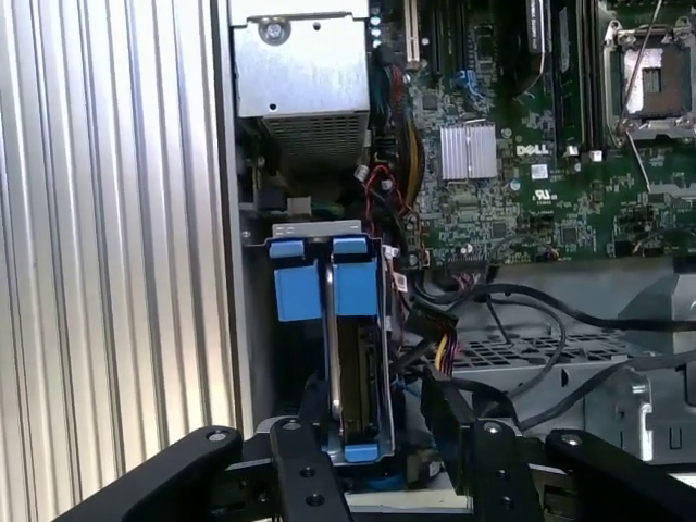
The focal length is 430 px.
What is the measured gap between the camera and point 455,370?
0.914ft

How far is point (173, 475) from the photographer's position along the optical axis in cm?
9.1

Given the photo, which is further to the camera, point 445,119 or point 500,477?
point 445,119

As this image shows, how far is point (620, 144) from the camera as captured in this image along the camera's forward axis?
0.350 metres

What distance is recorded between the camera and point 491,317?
35.9 cm

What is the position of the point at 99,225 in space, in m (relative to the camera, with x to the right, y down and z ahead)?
(-0.211, -0.035, 0.363)

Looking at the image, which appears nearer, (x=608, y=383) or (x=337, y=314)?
(x=337, y=314)

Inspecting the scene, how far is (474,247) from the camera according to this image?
351 millimetres

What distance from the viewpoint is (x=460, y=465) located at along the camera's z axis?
11.9 centimetres

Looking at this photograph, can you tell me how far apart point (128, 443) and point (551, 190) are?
41.3cm

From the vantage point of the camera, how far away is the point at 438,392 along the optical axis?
5.71 inches

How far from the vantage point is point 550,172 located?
0.351m

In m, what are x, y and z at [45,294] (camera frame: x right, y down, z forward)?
(-0.257, 0.023, 0.362)

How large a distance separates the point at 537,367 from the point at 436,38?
25.9 centimetres

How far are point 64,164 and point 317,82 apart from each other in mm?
274

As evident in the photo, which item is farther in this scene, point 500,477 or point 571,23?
point 571,23

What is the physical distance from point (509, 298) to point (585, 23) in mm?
229
